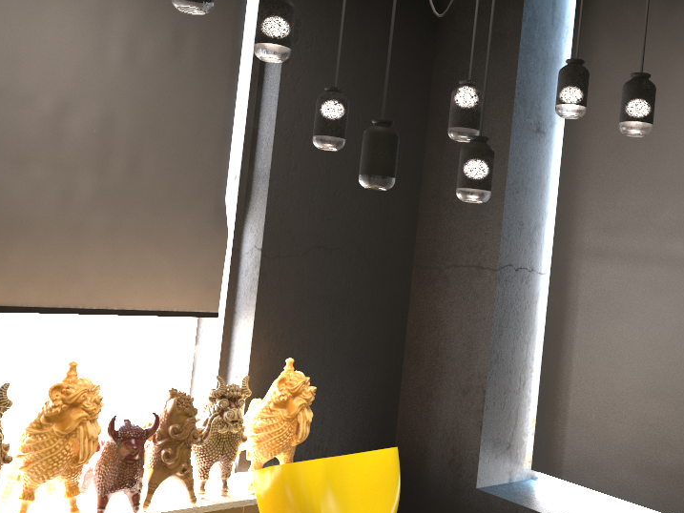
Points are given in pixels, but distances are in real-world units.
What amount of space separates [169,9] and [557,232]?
97.5 inches

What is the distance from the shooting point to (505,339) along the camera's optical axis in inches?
186

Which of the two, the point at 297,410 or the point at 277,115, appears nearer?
the point at 297,410

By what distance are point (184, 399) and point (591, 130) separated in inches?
105

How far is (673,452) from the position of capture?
4217 mm

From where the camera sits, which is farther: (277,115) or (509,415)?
(509,415)

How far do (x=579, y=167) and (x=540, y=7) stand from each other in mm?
948

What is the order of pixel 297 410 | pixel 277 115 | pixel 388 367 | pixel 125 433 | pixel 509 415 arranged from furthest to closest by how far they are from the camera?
pixel 388 367 > pixel 509 415 > pixel 277 115 > pixel 297 410 > pixel 125 433

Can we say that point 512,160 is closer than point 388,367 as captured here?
Yes

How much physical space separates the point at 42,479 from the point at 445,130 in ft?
9.55

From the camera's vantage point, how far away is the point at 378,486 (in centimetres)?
368

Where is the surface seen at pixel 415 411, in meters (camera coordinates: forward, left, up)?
(5.08, -0.44, -0.93)

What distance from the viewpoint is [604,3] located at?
4710 mm

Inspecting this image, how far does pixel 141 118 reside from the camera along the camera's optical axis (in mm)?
4257

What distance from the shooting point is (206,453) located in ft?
13.0

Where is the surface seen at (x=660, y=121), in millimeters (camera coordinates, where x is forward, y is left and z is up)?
(4384, -1703, 721)

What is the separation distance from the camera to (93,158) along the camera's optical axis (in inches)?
162

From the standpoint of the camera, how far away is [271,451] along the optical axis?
4.10 m

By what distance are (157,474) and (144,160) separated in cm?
153

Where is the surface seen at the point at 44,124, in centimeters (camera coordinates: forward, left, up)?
(397, 137, 61)

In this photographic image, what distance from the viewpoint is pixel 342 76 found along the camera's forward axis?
4.74 meters

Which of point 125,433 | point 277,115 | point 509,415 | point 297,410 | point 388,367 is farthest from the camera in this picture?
point 388,367

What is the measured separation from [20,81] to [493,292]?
2.61 m
